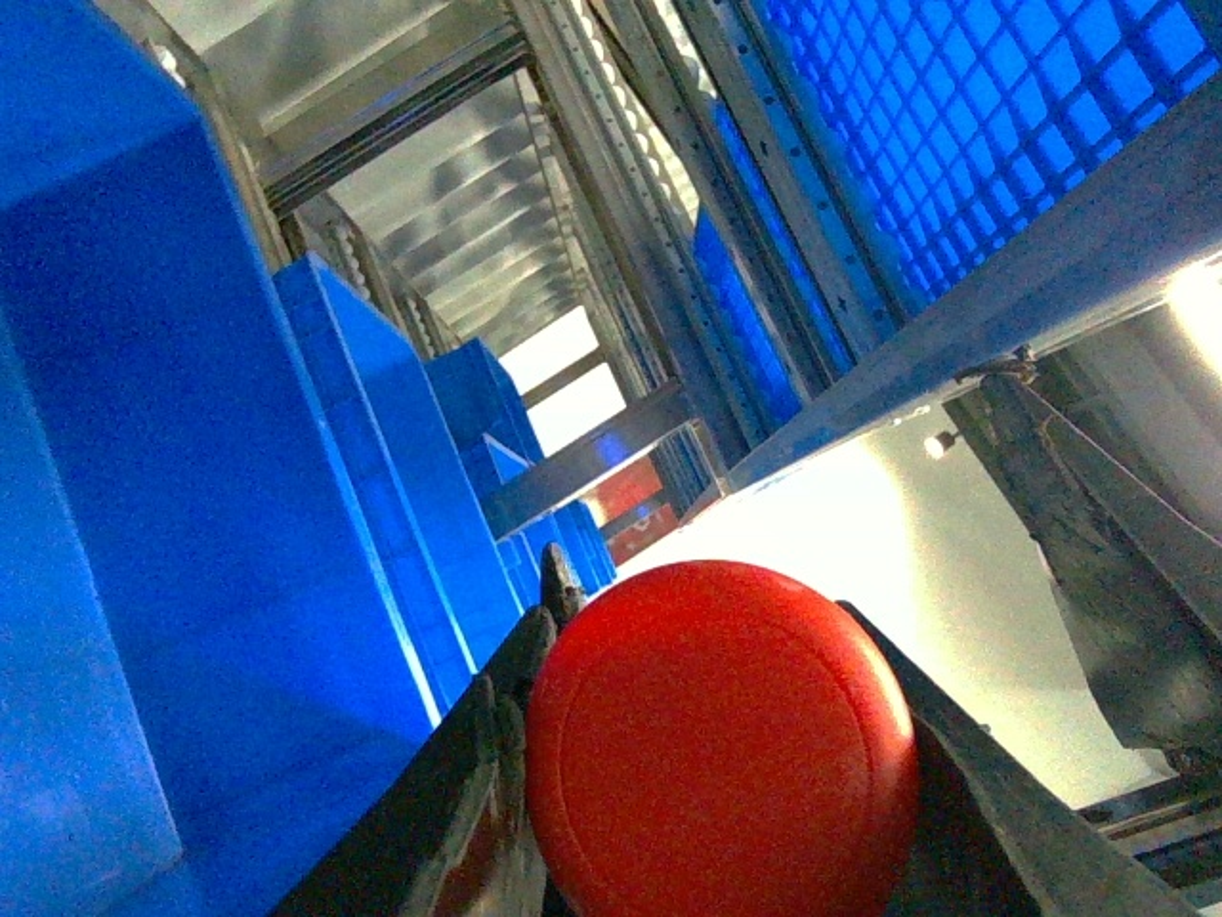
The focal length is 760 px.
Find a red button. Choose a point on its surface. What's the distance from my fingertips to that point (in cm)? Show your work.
Where the fingertips would meet: pixel (677, 629), depth ≈ 10.2 cm
Red button: pixel (720, 746), depth ≈ 6.8 cm
Ahead = object depth − fingertip depth = 6.8 − 10.2 = -3.4 cm
Right of the fingertips ≈ 0.1 cm
Down from the fingertips ≈ 0.3 cm
Total distance = √(ahead² + right² + down²) = √((-3.4)² + 0.1² + 0.3²) = 3.4 cm
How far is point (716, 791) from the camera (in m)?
0.067
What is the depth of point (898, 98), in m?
0.320
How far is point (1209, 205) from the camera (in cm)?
12.8
